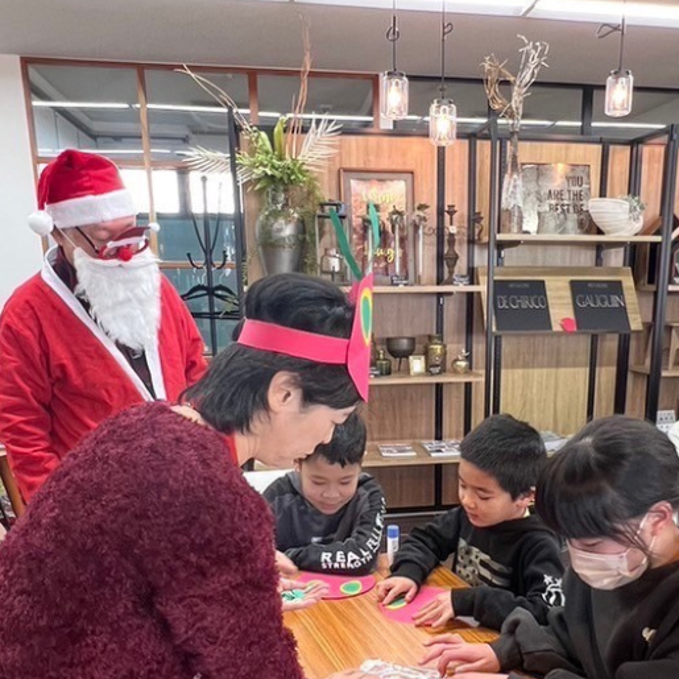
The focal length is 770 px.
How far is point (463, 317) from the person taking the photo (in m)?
4.67

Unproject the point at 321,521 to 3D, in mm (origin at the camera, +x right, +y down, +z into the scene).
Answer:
(-49, 510, 2103)

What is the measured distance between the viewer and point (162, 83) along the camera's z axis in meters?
5.77

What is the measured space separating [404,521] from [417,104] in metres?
3.50

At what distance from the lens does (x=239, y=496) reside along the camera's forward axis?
0.86 metres

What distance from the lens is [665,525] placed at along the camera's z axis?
1.09 metres

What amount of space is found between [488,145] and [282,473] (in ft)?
9.45

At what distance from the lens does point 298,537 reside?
2.10 meters

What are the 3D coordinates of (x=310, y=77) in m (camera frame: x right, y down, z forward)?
(-0.16, -1.73, 5.76)

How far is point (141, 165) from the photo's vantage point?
19.0 ft

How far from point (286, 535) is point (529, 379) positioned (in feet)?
9.57

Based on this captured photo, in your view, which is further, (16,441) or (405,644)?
(16,441)

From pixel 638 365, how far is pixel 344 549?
3.39 m

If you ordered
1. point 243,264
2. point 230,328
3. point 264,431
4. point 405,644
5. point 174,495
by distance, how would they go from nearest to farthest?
point 174,495
point 264,431
point 405,644
point 243,264
point 230,328

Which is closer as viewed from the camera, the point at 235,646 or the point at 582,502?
the point at 235,646

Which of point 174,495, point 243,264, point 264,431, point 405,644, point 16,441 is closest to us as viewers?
point 174,495

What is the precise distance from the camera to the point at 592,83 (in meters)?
6.01

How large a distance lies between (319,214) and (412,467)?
161 cm

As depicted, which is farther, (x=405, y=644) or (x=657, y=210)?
(x=657, y=210)

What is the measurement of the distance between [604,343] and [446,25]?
2.02 metres

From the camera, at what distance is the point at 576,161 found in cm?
464

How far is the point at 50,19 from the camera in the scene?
4.67 meters

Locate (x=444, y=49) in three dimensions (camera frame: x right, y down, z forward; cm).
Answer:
(67, -172, 510)
